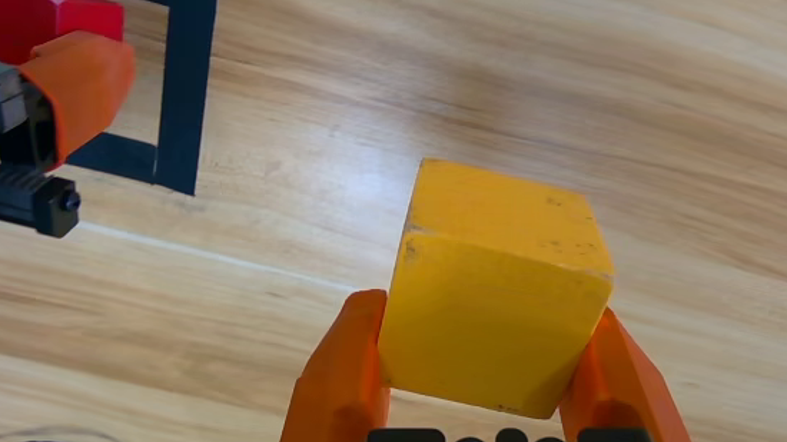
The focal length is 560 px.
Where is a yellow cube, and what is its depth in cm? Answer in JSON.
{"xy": [502, 281], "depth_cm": 11.1}
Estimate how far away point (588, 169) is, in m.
0.270
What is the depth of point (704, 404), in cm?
32.4
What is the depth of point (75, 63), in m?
0.165
